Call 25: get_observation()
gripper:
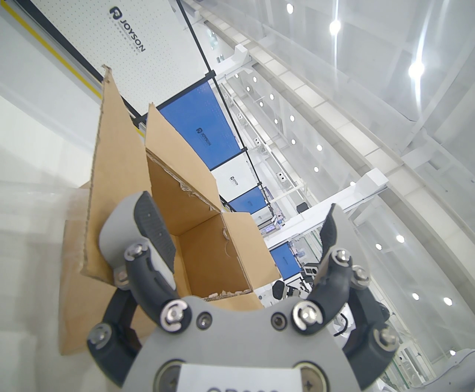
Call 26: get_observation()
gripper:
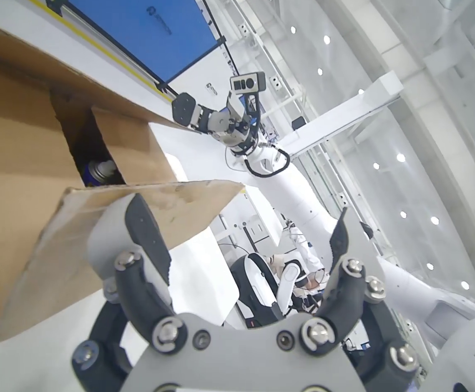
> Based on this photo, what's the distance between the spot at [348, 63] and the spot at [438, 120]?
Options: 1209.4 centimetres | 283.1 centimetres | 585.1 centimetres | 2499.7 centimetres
283.1 centimetres
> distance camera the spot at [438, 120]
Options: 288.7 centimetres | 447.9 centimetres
447.9 centimetres
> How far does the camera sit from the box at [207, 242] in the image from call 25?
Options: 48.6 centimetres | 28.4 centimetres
48.6 centimetres
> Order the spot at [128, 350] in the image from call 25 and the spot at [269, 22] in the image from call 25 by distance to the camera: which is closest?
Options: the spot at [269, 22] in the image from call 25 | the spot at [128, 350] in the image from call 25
the spot at [128, 350] in the image from call 25
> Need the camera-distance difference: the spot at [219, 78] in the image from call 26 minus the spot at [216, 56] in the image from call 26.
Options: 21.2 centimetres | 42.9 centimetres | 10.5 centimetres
42.9 centimetres
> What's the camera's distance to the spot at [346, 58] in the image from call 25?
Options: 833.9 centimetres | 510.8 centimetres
510.8 centimetres
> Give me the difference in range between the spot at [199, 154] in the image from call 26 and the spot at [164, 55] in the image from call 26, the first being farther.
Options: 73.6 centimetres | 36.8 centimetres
73.6 centimetres
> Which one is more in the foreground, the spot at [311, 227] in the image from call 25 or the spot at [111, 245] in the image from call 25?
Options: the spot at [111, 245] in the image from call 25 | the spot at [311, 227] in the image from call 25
the spot at [111, 245] in the image from call 25
